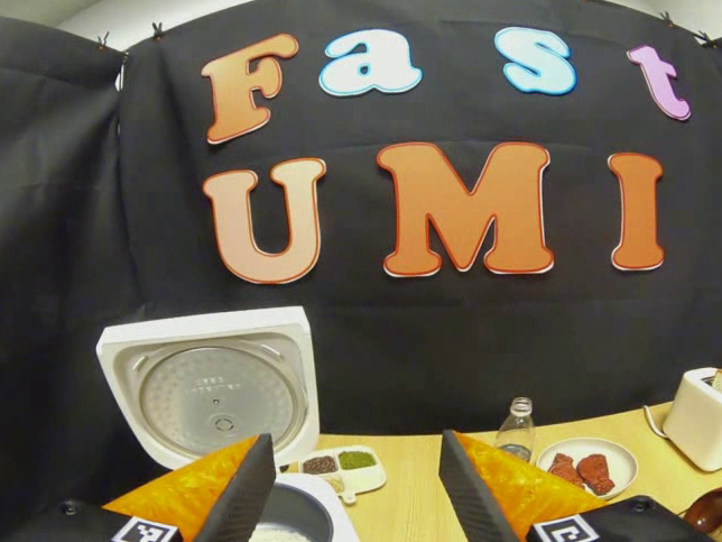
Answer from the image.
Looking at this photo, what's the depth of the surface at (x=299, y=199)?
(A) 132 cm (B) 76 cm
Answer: (B) 76 cm
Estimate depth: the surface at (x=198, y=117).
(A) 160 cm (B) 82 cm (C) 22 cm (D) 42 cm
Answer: (B) 82 cm
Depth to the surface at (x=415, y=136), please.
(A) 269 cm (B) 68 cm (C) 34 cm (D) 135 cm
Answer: (B) 68 cm
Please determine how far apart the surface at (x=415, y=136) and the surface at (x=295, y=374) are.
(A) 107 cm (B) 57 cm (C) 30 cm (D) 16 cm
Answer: (B) 57 cm
